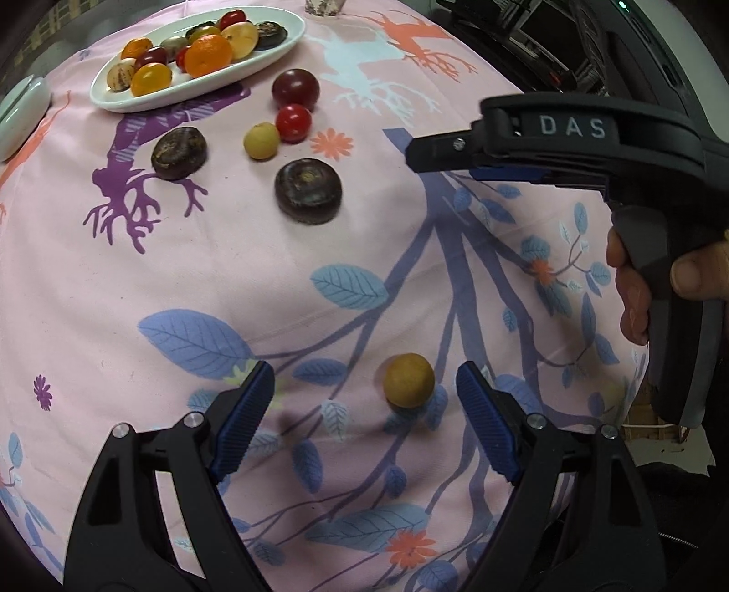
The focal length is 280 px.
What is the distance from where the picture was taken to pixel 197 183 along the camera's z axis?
157 millimetres

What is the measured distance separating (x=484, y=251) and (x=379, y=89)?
0.187 meters

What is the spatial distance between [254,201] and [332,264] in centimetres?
6.6

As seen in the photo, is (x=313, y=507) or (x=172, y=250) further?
(x=172, y=250)

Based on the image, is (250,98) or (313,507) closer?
(313,507)

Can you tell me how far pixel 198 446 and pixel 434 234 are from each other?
18.0 centimetres

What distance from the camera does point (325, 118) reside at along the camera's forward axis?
199mm

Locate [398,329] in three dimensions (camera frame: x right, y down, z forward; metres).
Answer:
(0.020, 0.023, 0.162)

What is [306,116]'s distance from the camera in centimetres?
17.1

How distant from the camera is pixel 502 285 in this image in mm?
190

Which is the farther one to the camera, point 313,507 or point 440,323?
point 440,323

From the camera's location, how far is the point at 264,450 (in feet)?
0.378

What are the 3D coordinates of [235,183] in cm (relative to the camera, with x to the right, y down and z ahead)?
(-8.7, -7.2, 16.4)

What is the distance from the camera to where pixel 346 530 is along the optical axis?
0.112m

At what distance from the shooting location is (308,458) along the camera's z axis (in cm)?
12.1

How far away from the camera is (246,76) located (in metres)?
0.180

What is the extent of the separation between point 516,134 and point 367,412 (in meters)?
0.143

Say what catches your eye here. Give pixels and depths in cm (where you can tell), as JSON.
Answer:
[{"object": "white oval plate", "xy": [136, 103]}, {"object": "dark red plum", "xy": [295, 88], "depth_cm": 16.5}, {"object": "small white lidded dish", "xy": [20, 116]}, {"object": "orange", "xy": [207, 54]}, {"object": "pale longan", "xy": [260, 141], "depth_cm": 15.9}, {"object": "red tomato", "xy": [294, 122], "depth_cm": 16.8}]
